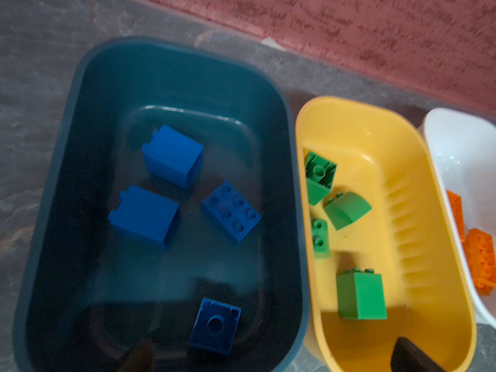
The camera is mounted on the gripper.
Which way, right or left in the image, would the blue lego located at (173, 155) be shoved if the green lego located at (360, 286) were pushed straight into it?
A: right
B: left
B: left
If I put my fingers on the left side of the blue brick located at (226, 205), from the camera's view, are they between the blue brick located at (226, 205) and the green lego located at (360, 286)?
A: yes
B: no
B: no
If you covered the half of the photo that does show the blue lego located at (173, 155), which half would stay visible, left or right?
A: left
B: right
B: right
